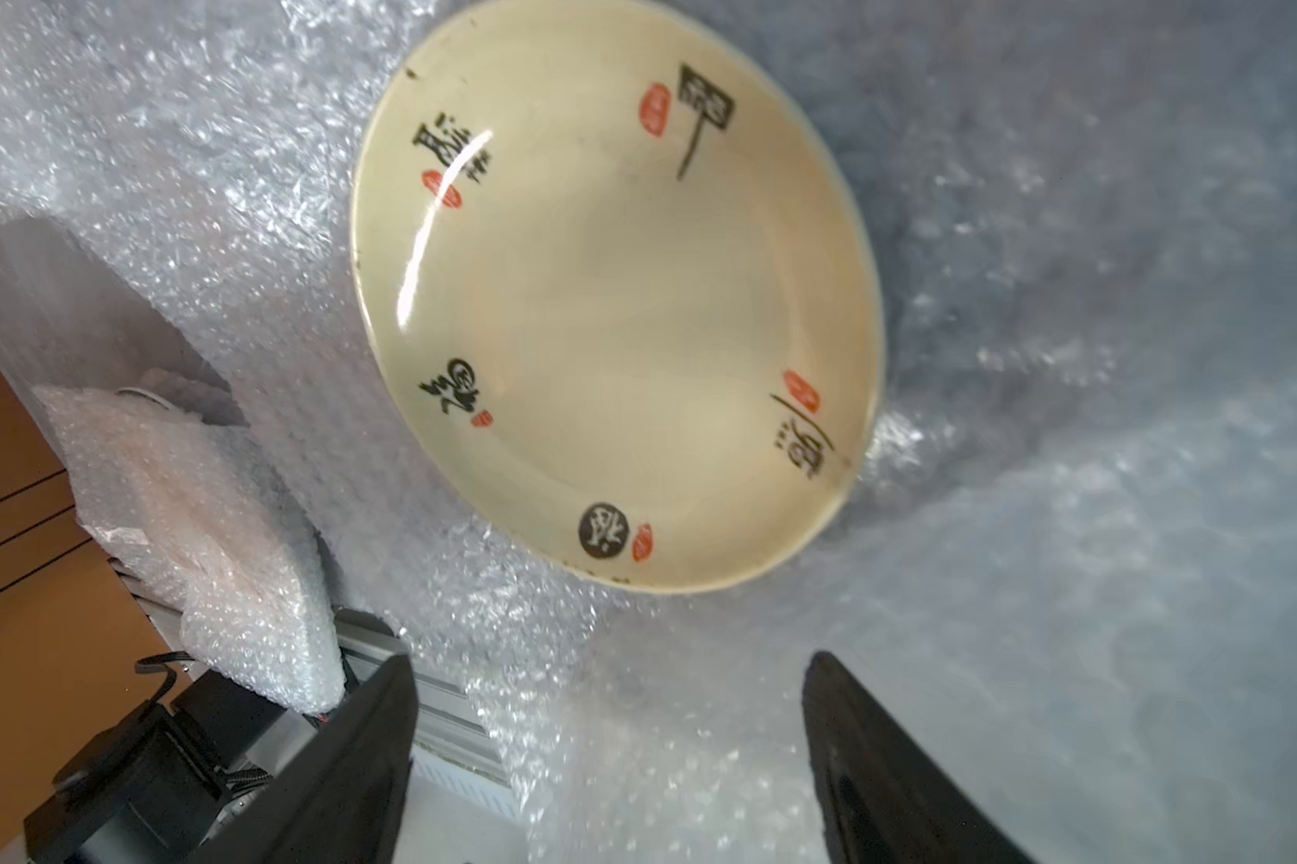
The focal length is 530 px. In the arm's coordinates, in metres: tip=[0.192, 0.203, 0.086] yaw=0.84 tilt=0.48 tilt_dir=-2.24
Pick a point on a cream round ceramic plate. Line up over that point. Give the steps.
Cream round ceramic plate: pixel (617, 268)
Spot straight below the gripper: (723, 475)
Gap right in the image: about -0.033 m
Gap up in the image: about 0.051 m
Image right, in the arm's axes = (cos(yaw), sin(yaw)) = (cos(0.84), sin(0.84)) = (0.667, 0.745)
Image up, in the arm's axes = (-sin(yaw), cos(yaw)) = (-0.745, 0.667)
Move = gap right * image right + gap up * image up = -0.033 * (0.667, 0.745) + 0.051 * (-0.745, 0.667) = (-0.060, 0.009) m
Target = tip + move = (0.192, 0.203) + (-0.060, 0.009) = (0.132, 0.212) m
Length of the move = sqrt((-0.060)^2 + 0.009^2) = 0.061 m
Lined up to begin with (within 0.02 m)? 0.061 >= 0.02, so no
